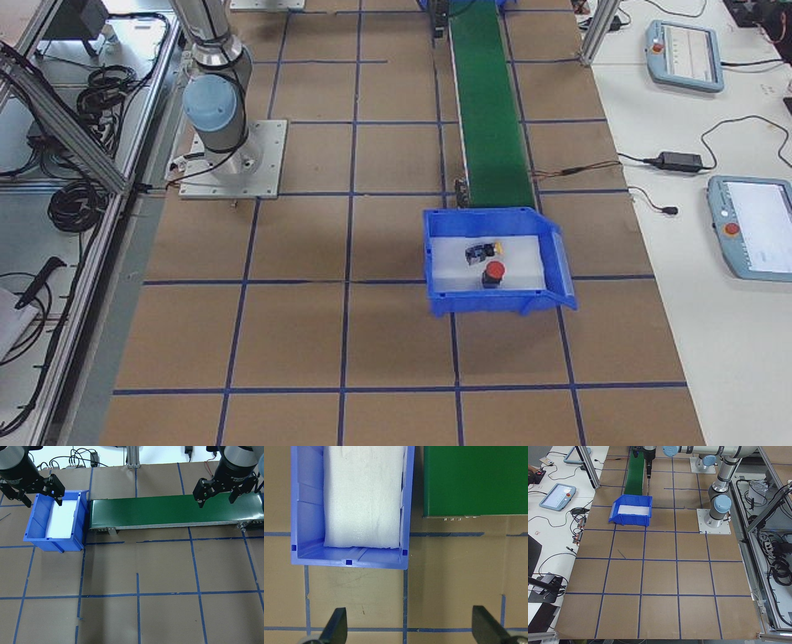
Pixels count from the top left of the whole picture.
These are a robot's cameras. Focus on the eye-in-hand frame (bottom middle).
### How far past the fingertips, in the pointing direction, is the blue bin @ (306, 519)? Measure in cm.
about 22.8 centimeters

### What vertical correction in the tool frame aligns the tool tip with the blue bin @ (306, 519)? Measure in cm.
6.7 centimeters up

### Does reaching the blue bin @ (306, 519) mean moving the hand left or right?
left

